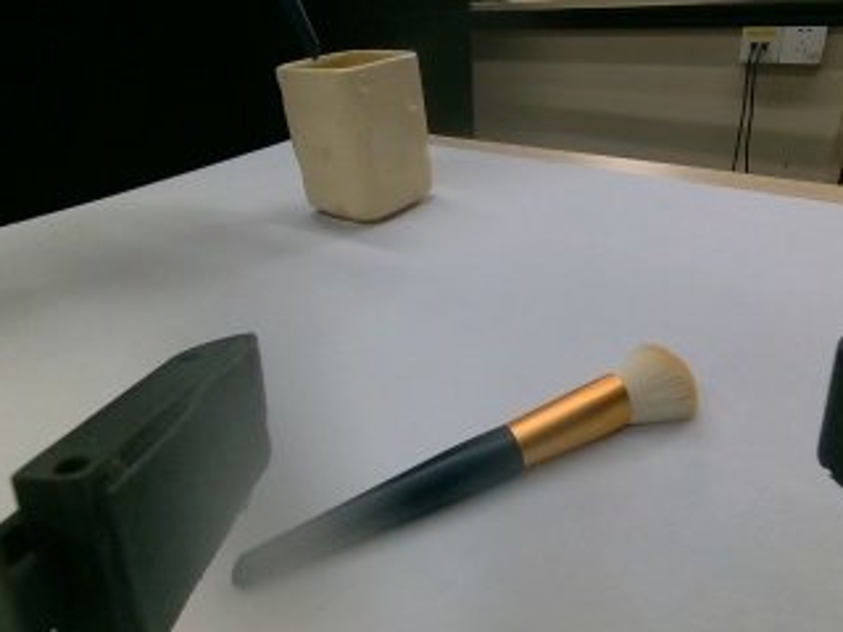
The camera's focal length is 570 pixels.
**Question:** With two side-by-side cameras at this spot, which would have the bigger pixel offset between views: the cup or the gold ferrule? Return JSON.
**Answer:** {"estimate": "the gold ferrule"}

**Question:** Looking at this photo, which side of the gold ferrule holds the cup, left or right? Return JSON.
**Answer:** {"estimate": "left"}

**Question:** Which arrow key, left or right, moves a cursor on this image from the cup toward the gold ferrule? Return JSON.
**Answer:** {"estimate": "right"}

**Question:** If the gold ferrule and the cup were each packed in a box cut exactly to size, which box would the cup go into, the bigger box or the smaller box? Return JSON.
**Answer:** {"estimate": "the bigger box"}

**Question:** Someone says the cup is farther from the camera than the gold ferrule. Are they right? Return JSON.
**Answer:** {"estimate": "yes"}

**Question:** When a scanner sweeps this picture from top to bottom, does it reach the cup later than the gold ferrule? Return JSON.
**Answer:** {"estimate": "no"}

